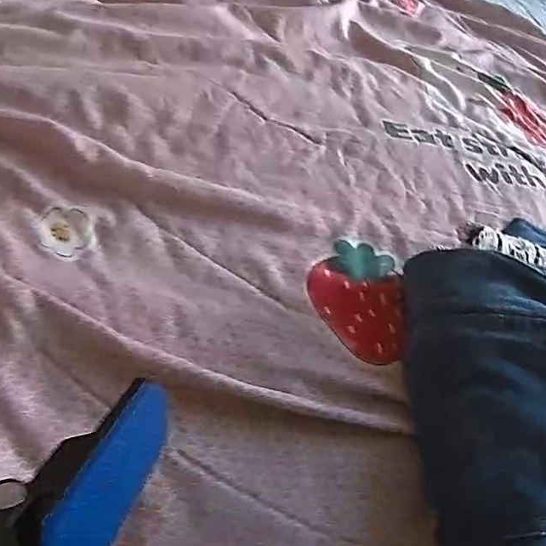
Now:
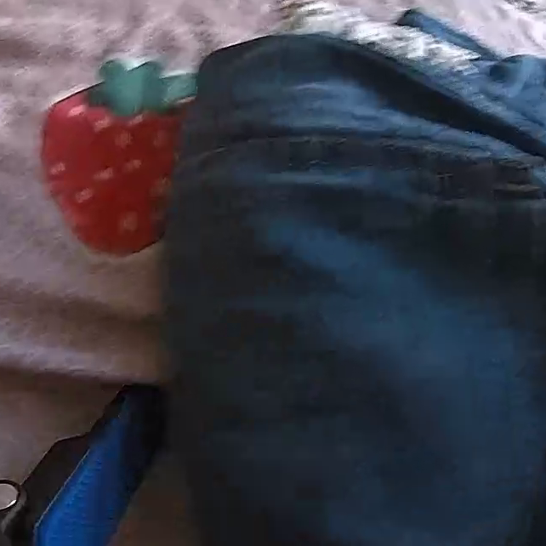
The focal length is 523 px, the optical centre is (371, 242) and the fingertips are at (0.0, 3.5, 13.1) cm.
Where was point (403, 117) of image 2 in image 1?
[537, 303]
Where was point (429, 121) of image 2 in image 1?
out of view
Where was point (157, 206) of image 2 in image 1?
[393, 339]
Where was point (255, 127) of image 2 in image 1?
[469, 307]
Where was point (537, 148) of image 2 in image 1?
out of view
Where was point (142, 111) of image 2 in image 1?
[367, 278]
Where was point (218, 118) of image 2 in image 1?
[441, 298]
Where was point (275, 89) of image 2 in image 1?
[475, 286]
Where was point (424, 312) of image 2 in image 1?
out of view
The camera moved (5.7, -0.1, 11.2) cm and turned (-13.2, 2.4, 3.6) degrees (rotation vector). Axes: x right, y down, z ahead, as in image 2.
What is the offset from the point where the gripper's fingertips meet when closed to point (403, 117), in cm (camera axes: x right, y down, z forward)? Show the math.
Same point in image 1: (537, 303)
Lens distortion: too large to triangulate
Depth by eye: about 12.0 cm
Right of the camera = (x - centre x) * depth / focal length = (403 - 371) * 12.0 / 523 = 0.7 cm
Down from the camera = (y - centre y) * depth / focal length = (117 - 242) * 12.0 / 523 = -2.9 cm
From the fingertips = (right, down, depth) - fingertips = (0.7, -2.9, 12.0) - (0.0, 3.5, 13.1) = (0.7, -6.4, -1.1) cm
Is that point where the fingertips would close? no
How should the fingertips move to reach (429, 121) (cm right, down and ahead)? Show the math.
Same point in image 1: out of view, so can't triangulate
Depth by eye: about 12.2 cm
Right of the camera = (x - centre x) * depth / focal length = (429 - 371) * 12.2 / 523 = 1.4 cm
Down from the camera = (y - centre y) * depth / focal length = (121 - 242) * 12.2 / 523 = -2.8 cm
From the fingertips = (right, down, depth) - fingertips = (1.4, -2.8, 12.2) - (0.0, 3.5, 13.1) = (1.4, -6.3, -0.9) cm
Is that point where the fingertips would close? no
